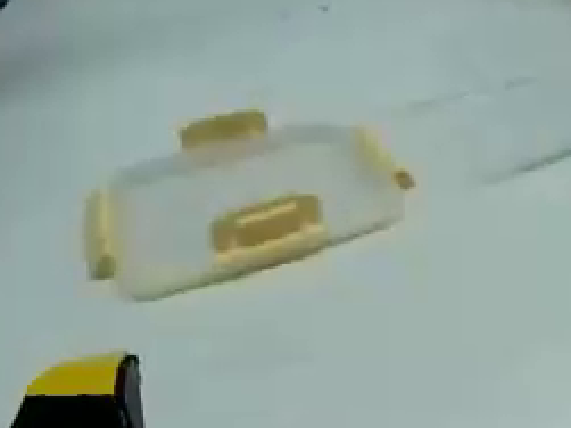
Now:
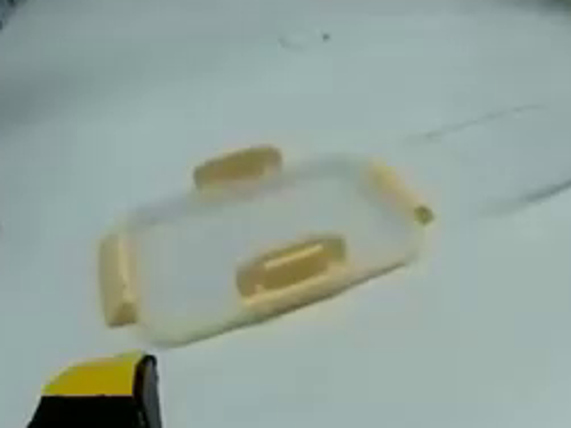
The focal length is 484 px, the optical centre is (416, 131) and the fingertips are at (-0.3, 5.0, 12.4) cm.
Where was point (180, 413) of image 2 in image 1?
[151, 364]
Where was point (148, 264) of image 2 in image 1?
[130, 220]
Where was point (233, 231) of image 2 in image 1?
[214, 190]
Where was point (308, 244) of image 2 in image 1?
[281, 202]
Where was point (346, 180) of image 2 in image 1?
[333, 146]
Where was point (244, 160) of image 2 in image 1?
[229, 123]
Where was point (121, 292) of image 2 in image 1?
[102, 246]
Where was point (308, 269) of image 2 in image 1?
[283, 227]
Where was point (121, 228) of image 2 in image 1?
[107, 186]
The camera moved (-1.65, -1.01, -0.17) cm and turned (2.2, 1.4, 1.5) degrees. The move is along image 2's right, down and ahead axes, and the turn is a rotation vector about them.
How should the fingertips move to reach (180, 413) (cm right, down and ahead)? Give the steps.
Match in image 1: (151, 364)
Lens distortion: too large to triangulate
Estimated depth ≈ 17.0 cm
Right of the camera ≈ -10.5 cm
Down from the camera ≈ 12.6 cm
Offset = (right, down, depth) − fingertips = (-10.5, 12.6, 17.0) − (-0.3, 5.0, 12.4) = (-10.2, 7.6, 4.6) cm
If I closed now, would that point be between the fingertips? no
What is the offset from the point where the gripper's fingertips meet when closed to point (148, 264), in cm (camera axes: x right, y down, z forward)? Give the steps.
Match in image 1: (130, 220)
Lens distortion: too large to triangulate
Estimated depth ≈ 24.4 cm
Right of the camera ≈ -15.6 cm
Down from the camera ≈ 7.8 cm
Offset = (right, down, depth) − fingertips = (-15.6, 7.8, 24.4) − (-0.3, 5.0, 12.4) = (-15.3, 2.8, 12.0) cm
If I closed now, would that point be between the fingertips? no
